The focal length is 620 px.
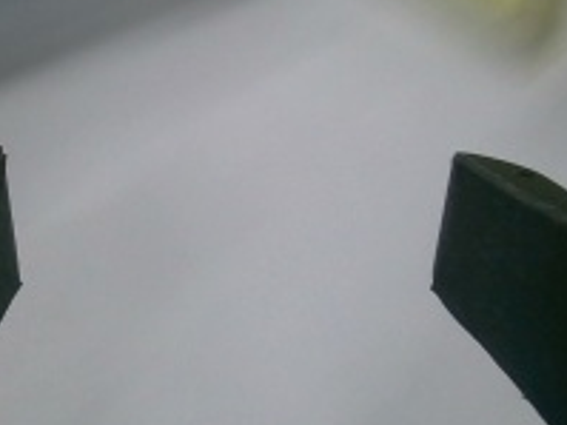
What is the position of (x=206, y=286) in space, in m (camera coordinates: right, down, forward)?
(-0.027, 0.025, 0.212)

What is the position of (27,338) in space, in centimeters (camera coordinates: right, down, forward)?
(-7.9, 3.9, 18.2)

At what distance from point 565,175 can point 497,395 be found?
11.8cm

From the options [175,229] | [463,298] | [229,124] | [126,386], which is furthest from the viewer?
[229,124]

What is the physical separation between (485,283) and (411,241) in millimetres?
152

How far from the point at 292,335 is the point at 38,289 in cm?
8.7

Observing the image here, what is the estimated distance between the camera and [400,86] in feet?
0.956

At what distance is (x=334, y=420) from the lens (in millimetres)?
207

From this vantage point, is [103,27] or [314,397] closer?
[314,397]

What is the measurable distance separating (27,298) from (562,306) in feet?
0.507

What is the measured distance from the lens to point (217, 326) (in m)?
0.207

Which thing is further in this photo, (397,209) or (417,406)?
(397,209)

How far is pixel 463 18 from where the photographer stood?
33.0cm

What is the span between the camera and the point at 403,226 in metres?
0.255

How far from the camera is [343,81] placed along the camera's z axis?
281 millimetres

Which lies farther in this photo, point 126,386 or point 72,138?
point 72,138

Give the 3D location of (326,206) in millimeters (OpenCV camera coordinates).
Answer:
(15, -2, 246)

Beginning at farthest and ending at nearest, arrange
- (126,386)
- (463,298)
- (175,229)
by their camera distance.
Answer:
(175,229) → (126,386) → (463,298)

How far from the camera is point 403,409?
218 mm

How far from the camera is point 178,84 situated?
0.814 feet

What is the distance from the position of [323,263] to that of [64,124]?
4.30 inches

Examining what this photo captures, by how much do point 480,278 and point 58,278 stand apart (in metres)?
0.138

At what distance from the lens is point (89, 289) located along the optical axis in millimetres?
196
